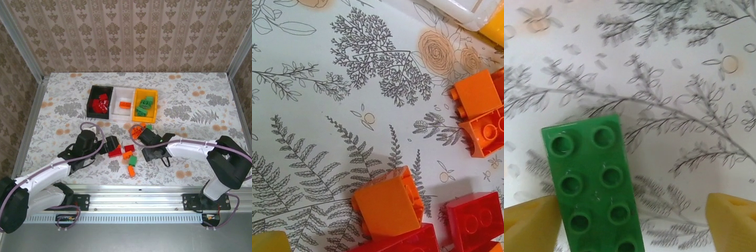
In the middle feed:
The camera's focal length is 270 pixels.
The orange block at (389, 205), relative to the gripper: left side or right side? Left.
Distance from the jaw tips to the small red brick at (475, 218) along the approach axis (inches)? About 3.0 inches.
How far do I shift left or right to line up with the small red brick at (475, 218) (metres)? 0.040 metres right, roughly.
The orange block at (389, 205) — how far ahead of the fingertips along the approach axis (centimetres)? Roughly 4.8 centimetres ahead of the tips.
